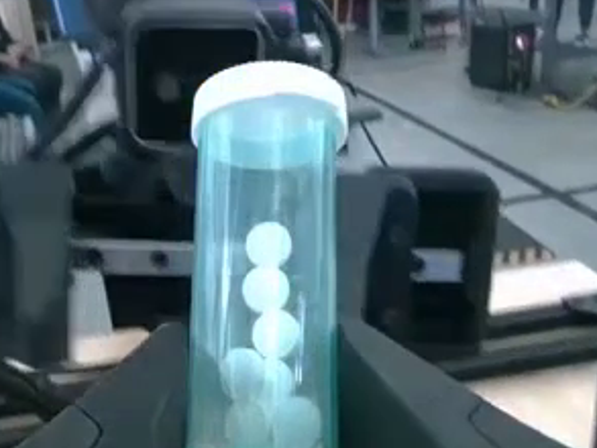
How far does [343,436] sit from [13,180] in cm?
12.8

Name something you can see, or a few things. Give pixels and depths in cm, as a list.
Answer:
- upright teal bottle (265, 284): 9.4 cm

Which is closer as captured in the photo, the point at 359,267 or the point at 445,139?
the point at 359,267

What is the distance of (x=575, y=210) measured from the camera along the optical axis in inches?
122.92

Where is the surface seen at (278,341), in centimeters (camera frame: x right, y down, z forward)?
(-0.3, 1.6, 9.2)

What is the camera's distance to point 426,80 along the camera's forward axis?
5449 mm

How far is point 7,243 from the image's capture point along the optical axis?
171mm

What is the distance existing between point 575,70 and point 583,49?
0.14m

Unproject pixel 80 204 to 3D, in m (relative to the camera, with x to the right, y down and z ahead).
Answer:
(-0.071, -0.006, 0.206)

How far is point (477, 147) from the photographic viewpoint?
404.8cm

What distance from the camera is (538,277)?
74.6cm

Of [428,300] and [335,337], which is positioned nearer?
[335,337]

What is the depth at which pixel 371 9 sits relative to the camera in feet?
17.64

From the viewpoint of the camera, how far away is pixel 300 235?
9.7 centimetres

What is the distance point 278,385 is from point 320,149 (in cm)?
3.6

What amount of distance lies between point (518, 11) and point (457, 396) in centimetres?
525.1

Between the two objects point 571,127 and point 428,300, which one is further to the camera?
point 571,127

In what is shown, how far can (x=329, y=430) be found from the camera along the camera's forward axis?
0.09 metres
